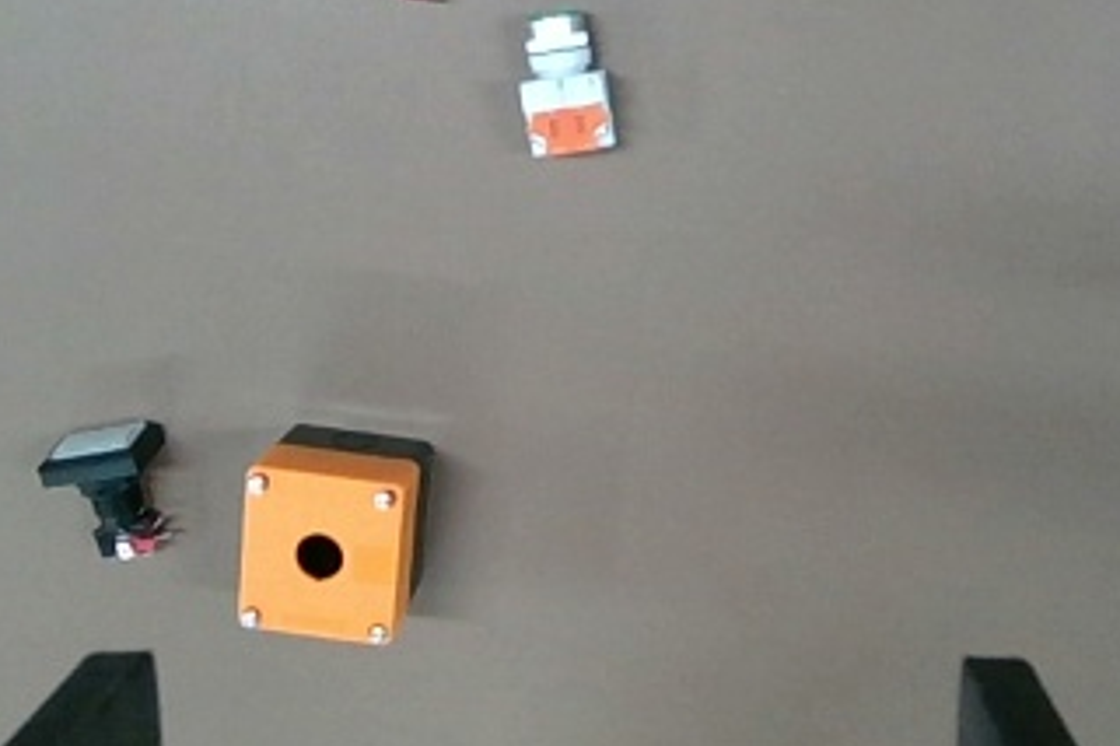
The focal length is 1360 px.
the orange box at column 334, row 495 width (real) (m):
0.079
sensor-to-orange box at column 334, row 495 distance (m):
0.604
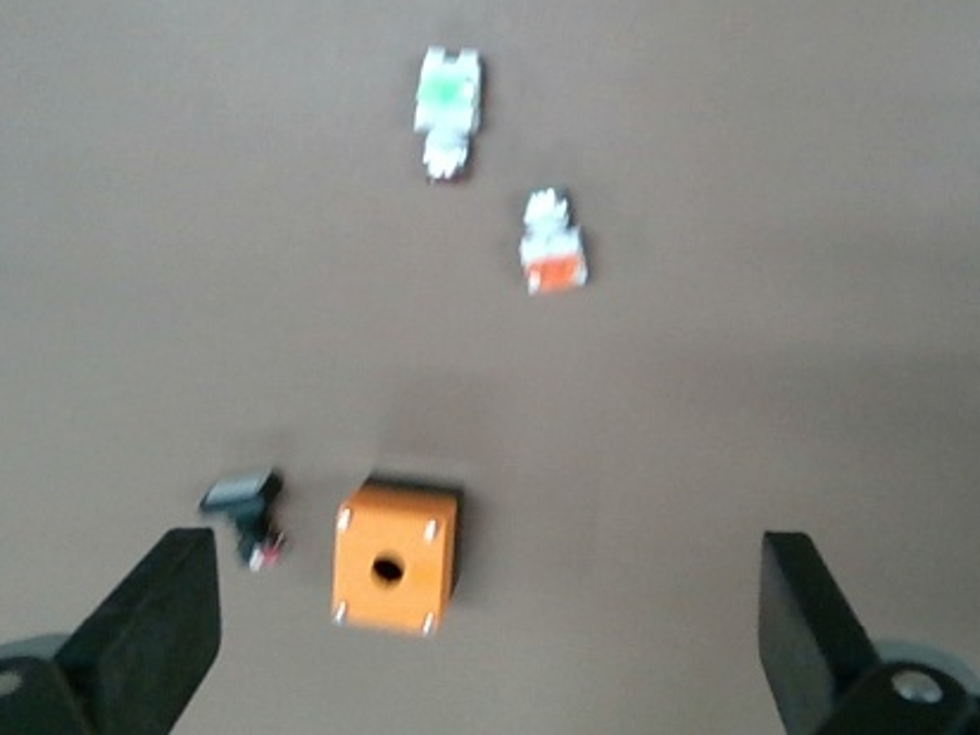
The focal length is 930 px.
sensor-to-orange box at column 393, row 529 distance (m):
0.593
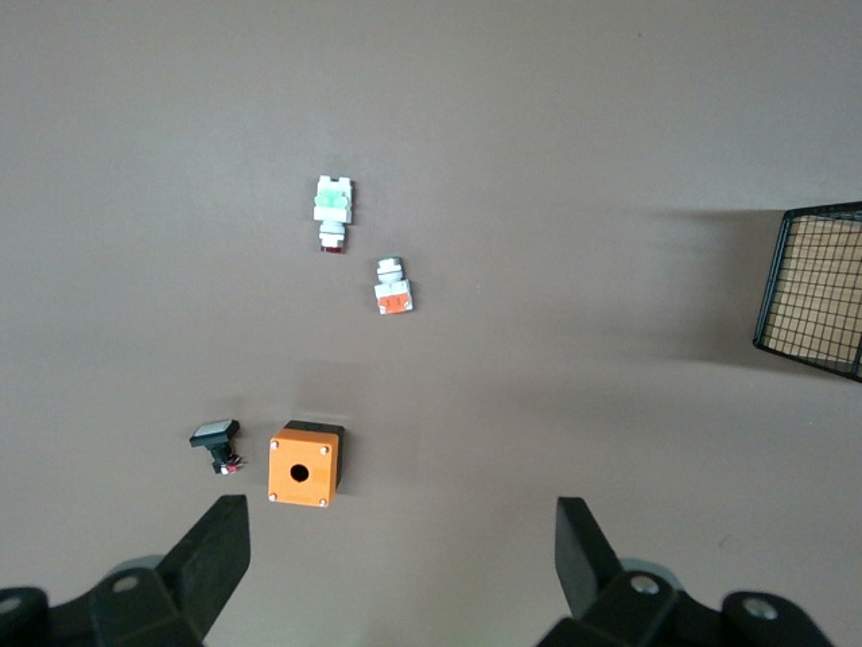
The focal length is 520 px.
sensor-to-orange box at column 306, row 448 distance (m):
0.591
